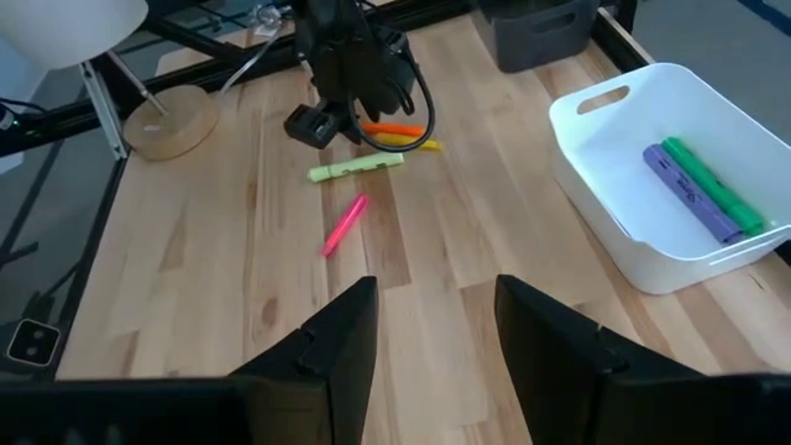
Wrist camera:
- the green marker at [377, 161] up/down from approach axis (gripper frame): Down: 0.048 metres.
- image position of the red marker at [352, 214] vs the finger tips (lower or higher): Higher.
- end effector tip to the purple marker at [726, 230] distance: 0.362 metres.
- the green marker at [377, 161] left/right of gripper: Left.
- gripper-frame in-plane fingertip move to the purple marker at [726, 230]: Right: 0.272 metres; down: 0.073 metres.
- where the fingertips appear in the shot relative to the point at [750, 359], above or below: Above.
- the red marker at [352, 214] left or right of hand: Left.
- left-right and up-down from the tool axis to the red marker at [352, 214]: Left: 0.069 metres; down: 0.098 metres.
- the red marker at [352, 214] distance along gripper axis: 0.338 metres.
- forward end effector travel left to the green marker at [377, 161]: 0.392 metres.
